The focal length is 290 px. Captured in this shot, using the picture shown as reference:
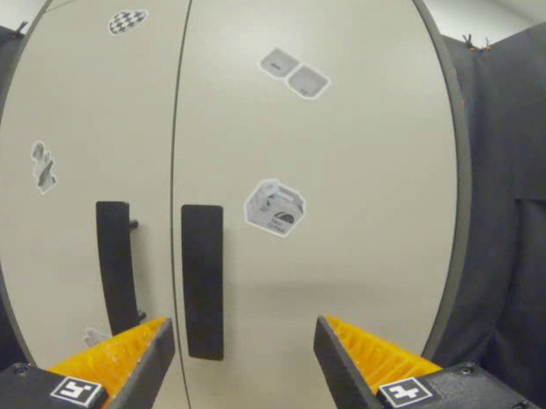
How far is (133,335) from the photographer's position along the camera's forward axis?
113 millimetres

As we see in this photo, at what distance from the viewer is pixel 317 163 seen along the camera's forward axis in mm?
222

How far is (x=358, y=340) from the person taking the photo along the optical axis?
116 millimetres

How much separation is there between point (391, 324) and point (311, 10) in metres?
0.358

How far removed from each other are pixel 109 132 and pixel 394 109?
257mm

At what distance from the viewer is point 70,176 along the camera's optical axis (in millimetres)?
218

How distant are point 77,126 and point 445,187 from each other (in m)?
0.353

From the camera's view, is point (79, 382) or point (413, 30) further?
point (413, 30)

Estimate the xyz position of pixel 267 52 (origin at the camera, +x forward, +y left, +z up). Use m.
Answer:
(0.219, 0.001, 0.155)

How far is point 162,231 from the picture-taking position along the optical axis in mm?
223

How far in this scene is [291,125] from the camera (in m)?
0.221

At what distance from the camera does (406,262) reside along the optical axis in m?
0.226

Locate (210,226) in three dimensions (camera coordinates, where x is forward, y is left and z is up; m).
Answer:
(0.198, 0.045, -0.018)

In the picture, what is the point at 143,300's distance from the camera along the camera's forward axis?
22.6cm

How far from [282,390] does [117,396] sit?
0.773ft

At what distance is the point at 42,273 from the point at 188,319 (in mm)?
187

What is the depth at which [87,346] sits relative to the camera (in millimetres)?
231

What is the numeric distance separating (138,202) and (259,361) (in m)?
0.204

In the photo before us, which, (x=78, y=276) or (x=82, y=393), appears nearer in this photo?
(x=82, y=393)

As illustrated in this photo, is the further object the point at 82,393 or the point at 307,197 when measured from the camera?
the point at 307,197

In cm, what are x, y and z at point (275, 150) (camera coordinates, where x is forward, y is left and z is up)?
(22.2, -0.3, 4.9)
